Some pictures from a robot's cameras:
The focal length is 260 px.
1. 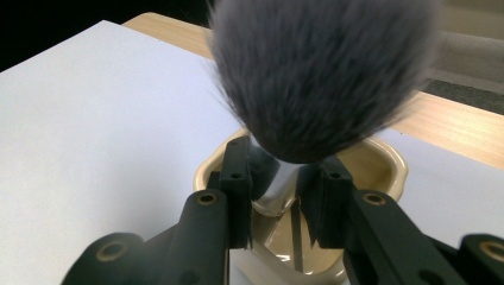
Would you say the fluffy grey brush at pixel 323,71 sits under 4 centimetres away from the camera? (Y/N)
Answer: N
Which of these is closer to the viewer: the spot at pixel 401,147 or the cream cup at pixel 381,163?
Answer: the cream cup at pixel 381,163
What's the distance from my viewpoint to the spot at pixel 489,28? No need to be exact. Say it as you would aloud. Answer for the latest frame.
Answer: one hundred three centimetres
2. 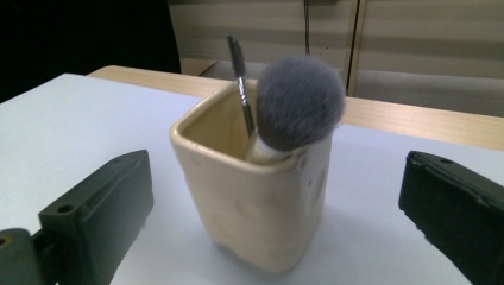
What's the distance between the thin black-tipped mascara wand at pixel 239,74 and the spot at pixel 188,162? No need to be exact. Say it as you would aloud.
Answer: eight centimetres
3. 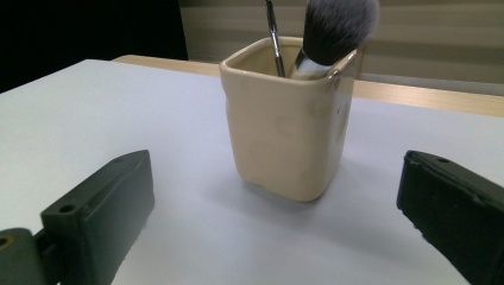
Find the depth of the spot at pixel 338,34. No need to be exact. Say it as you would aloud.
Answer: twelve centimetres
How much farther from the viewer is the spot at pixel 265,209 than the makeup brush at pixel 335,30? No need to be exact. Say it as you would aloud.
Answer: nine centimetres
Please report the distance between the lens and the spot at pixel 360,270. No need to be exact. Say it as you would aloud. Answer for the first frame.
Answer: seven centimetres
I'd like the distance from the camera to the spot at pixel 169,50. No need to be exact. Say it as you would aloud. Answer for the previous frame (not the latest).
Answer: one hundred thirty-two centimetres
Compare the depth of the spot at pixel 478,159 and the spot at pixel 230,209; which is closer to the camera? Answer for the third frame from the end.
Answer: the spot at pixel 230,209
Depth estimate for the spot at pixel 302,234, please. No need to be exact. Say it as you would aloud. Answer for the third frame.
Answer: nineteen centimetres
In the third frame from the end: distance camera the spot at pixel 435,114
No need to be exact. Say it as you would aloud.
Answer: thirty centimetres
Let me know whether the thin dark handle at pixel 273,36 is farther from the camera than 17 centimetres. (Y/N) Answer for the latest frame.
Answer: Y
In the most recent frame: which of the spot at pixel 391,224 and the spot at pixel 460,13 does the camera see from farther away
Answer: the spot at pixel 460,13
